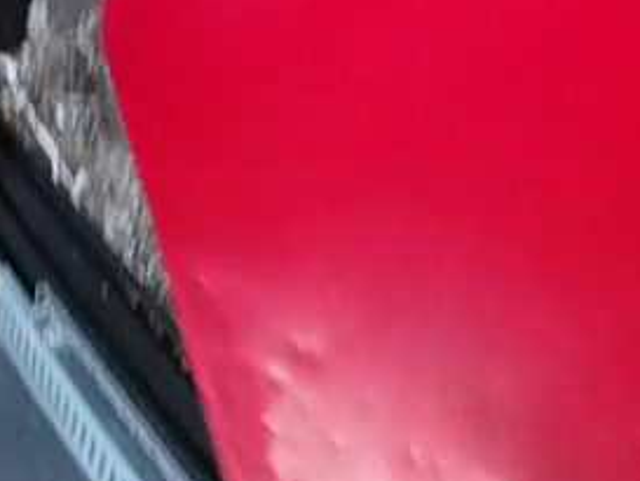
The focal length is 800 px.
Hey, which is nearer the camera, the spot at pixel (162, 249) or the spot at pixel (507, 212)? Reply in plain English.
Looks like the spot at pixel (507, 212).
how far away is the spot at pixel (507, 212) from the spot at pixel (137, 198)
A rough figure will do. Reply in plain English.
I get 11in.
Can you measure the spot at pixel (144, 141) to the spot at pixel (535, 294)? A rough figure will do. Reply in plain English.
They're about 4in apart.
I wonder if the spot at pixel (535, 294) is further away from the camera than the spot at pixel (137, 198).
no
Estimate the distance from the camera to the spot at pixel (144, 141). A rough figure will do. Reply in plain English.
7in.
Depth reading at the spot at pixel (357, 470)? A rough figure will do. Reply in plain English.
Its depth is about 5in.
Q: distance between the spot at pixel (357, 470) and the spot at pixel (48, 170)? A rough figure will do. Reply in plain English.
Around 13in.
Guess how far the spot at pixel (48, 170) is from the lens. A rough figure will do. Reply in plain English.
Close to 17in.
